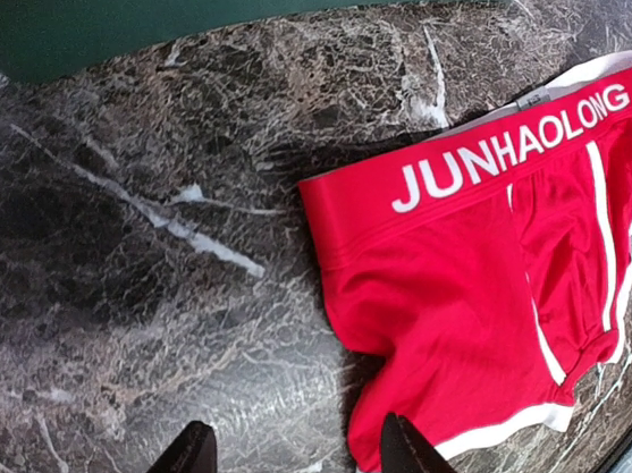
[request] Please find the distance between the underwear at (479,248) and the gripper's fingertips. No need to be exact.
[reply] ~13 cm
[request] Compute the lateral displacement of the waistband at (371,200) from the center of the fingertips. No need to be exact.
[reply] Right: 3 cm
[request] how far ahead of the gripper tips is the waistband at (371,200) along its axis
No need to be exact.
[reply] ~8 cm
